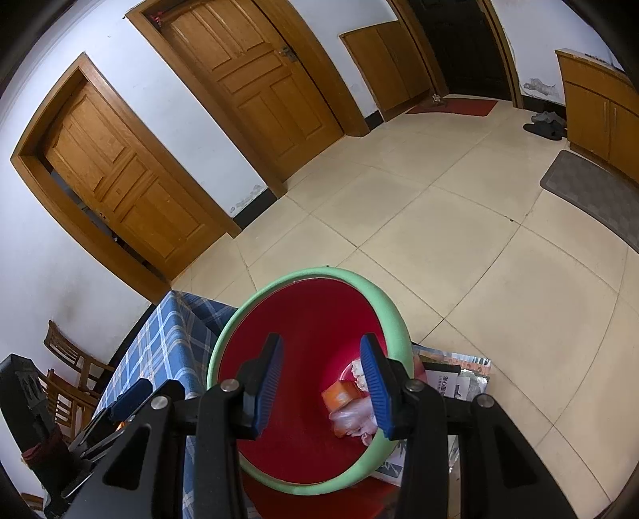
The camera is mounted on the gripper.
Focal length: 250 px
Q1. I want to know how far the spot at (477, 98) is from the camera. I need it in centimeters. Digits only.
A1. 137.5

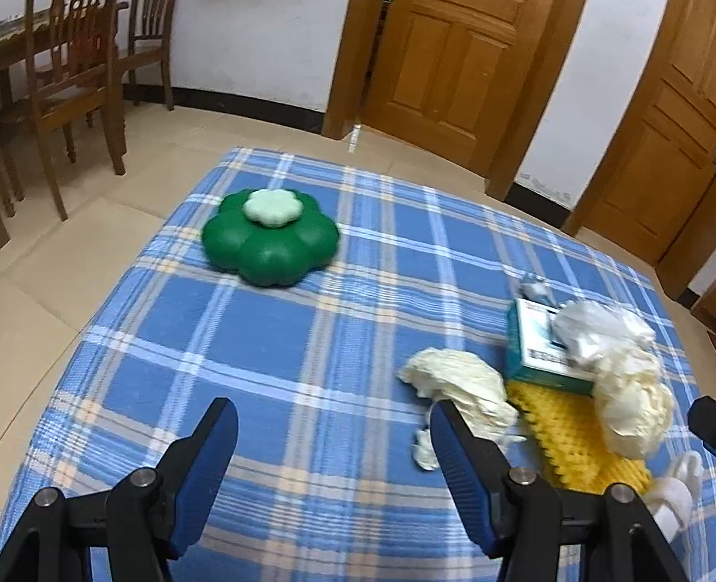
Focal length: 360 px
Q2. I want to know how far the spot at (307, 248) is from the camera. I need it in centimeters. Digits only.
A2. 23.6

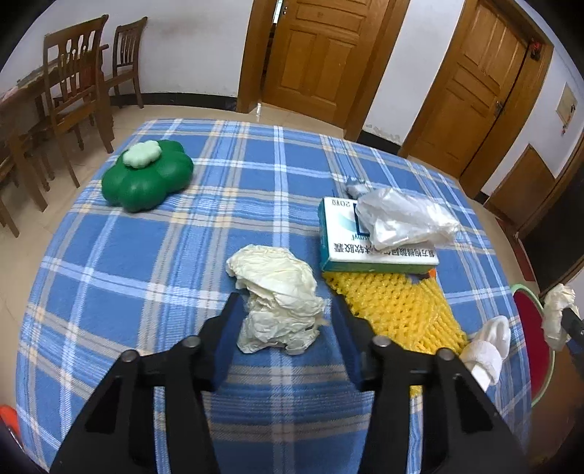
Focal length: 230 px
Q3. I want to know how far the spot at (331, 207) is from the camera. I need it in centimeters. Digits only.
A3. 15.1

